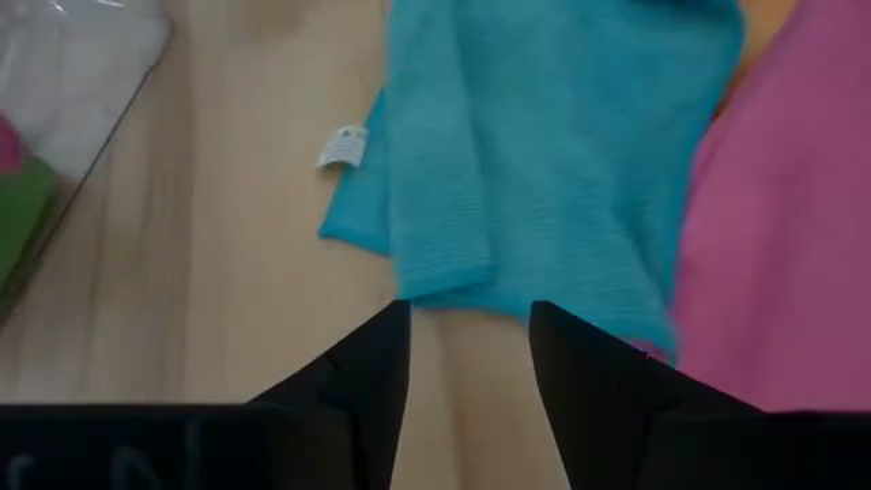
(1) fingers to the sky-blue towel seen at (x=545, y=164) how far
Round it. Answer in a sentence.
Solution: Distance from the claw tips to the sky-blue towel seen at (x=545, y=164) is estimated at 10 cm.
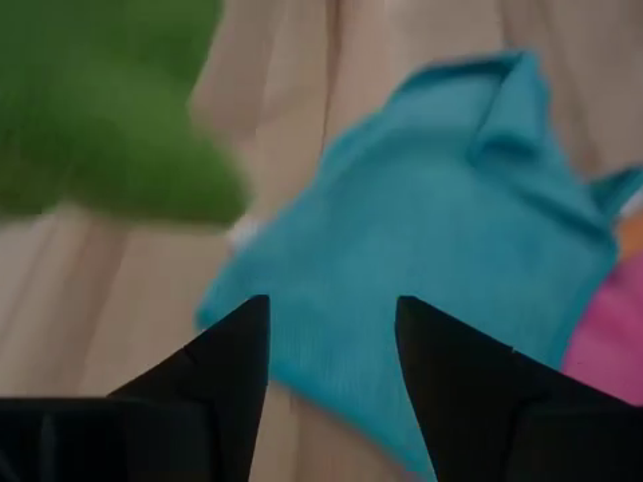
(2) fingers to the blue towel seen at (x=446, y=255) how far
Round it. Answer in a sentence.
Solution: Distance from the claw tips to the blue towel seen at (x=446, y=255) is estimated at 13 cm.
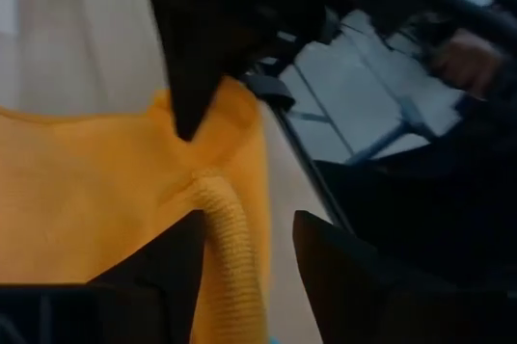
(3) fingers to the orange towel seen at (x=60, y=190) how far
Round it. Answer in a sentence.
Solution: Distance from the claw tips to the orange towel seen at (x=60, y=190) is estimated at 9 cm.
